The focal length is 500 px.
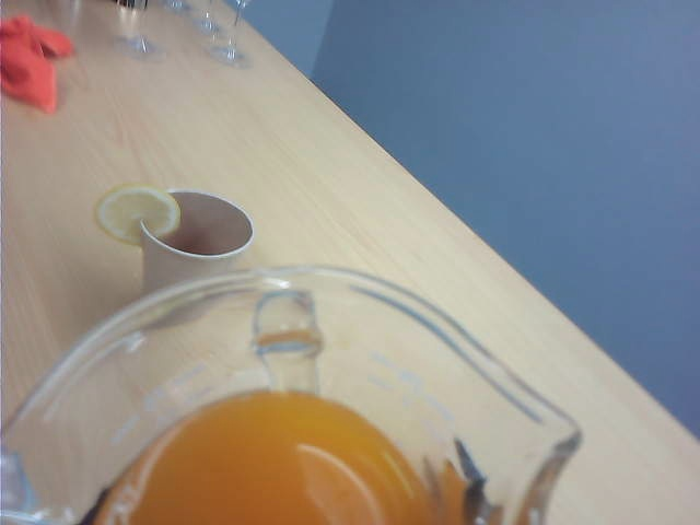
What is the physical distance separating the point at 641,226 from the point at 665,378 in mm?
448

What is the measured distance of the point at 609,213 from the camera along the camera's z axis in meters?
1.462

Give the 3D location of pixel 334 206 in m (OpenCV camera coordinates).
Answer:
(-0.027, -0.066, 0.600)

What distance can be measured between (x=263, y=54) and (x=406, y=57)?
51.15 inches

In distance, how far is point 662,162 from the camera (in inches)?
52.14

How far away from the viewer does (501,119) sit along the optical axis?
171.3cm

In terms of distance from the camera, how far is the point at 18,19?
1.967 feet

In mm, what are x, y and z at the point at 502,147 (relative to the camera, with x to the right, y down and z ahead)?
(507, -395, 1728)

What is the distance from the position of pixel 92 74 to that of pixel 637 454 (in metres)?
0.739

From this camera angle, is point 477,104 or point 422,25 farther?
point 422,25

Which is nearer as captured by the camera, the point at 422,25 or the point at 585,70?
the point at 585,70

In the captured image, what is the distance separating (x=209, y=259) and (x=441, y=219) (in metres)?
0.411

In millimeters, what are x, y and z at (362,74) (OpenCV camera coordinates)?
(29, -850, 2277)

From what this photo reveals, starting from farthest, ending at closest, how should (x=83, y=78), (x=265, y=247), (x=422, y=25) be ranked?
(x=422, y=25) > (x=83, y=78) > (x=265, y=247)

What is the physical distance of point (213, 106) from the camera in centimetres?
67.3

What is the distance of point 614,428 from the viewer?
1.602 ft

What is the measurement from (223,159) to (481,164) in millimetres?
1394

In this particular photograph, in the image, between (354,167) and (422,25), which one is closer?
(354,167)

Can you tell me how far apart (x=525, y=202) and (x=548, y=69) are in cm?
42.0

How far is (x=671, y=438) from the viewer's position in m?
0.509

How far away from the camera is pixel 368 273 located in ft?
1.724

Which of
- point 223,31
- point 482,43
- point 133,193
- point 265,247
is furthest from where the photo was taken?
point 482,43

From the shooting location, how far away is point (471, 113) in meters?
1.811
